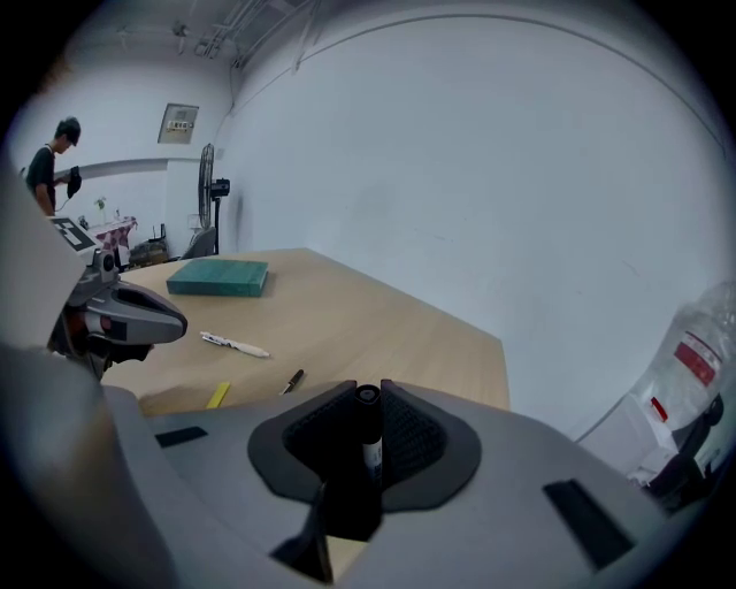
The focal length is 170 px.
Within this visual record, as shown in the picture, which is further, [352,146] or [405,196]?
[352,146]

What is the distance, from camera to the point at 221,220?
1.730 m

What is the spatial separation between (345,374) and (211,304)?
1.109 feet

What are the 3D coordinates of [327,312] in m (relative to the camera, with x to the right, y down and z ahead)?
(-0.103, 0.043, 0.413)

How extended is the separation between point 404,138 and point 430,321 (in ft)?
2.151

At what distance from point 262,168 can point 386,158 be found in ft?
3.484

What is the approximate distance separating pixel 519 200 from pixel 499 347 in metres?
0.449

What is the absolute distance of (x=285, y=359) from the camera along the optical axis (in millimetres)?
259

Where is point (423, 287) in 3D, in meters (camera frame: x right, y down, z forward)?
(0.197, -0.028, 0.618)

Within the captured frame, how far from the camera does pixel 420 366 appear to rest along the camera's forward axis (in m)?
0.321

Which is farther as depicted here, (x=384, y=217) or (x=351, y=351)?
(x=384, y=217)

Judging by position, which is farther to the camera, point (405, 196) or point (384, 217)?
point (384, 217)

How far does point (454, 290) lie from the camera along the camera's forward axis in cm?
55.9

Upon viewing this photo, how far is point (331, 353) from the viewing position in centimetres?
29.9

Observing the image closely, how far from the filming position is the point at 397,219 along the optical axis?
1.995ft

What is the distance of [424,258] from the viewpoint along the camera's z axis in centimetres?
59.0

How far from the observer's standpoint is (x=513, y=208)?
0.399 m
